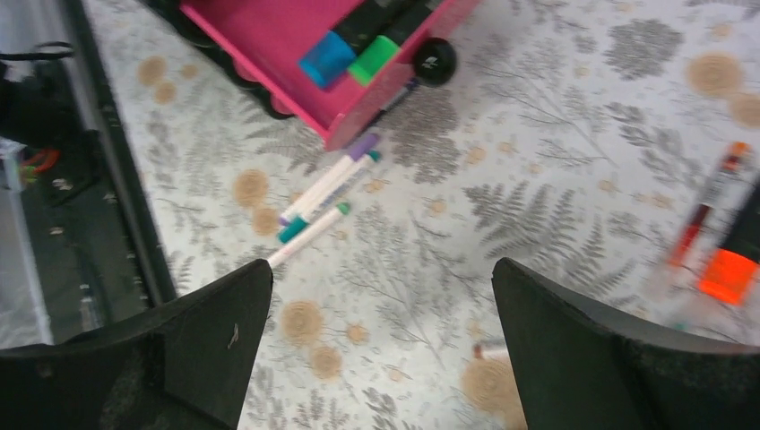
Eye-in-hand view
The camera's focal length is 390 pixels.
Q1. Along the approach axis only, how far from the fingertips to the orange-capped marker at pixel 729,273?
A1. The orange-capped marker at pixel 729,273 is 6 cm ahead.

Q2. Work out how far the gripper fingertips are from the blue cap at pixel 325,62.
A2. I estimate 17 cm.

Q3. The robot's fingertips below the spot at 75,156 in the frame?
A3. Yes.

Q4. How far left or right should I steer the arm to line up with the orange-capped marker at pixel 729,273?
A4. 25 cm right, more or less.

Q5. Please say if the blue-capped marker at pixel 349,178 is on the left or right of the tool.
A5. Pretty sure it's left.

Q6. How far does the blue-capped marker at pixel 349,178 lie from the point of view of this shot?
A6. I'd estimate 37 cm.

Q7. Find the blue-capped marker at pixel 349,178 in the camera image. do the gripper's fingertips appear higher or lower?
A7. In the camera image, the gripper's fingertips appear lower than the blue-capped marker at pixel 349,178.

